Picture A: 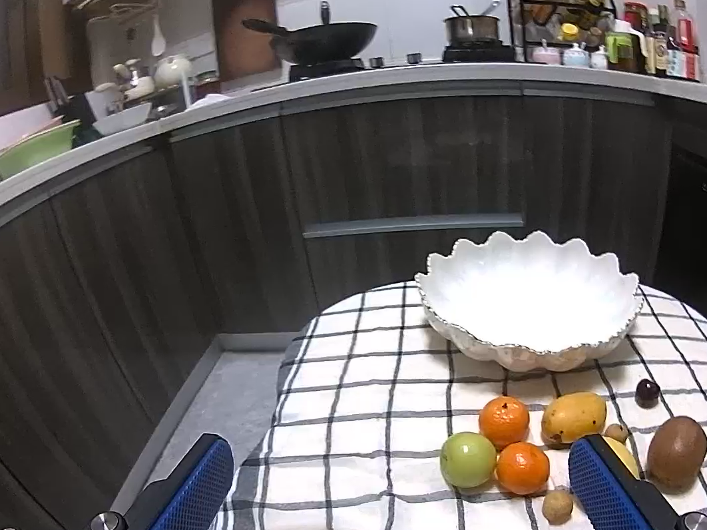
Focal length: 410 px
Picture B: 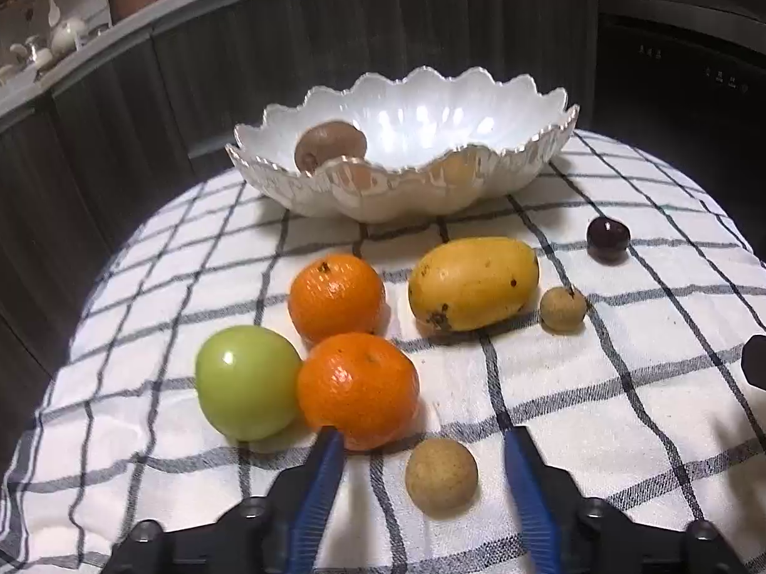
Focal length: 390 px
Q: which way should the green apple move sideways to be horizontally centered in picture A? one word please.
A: left
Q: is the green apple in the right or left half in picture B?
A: left
